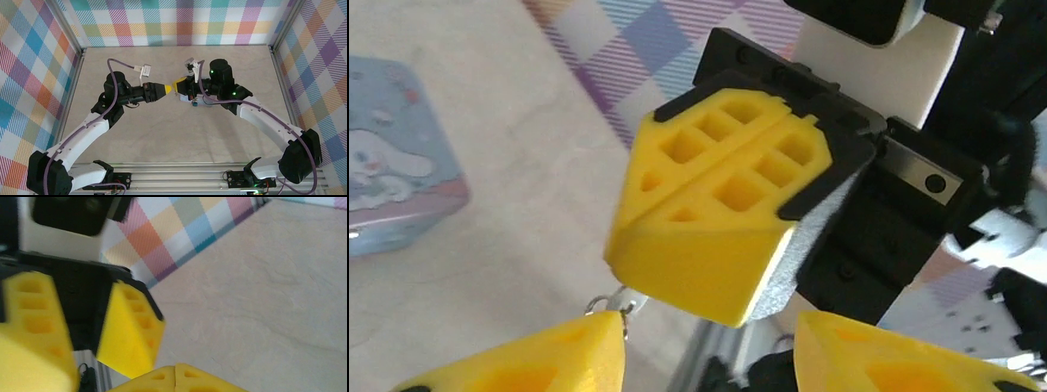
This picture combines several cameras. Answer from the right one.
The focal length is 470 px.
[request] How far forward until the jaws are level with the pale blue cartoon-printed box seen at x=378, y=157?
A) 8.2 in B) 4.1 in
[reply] A) 8.2 in
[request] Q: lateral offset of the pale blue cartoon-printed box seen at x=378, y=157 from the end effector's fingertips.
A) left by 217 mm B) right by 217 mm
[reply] A) left by 217 mm
